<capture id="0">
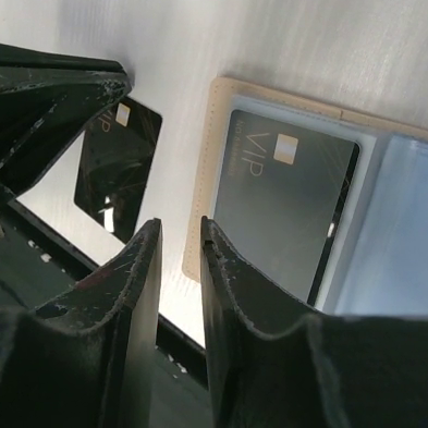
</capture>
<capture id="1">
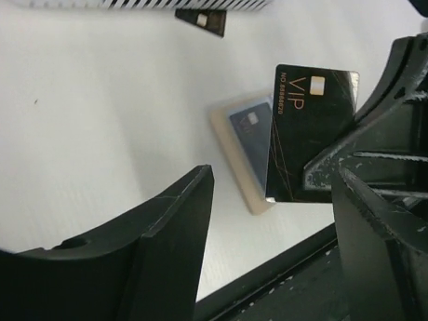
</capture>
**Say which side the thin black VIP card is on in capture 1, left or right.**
Right.

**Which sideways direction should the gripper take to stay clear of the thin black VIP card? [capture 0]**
Right.

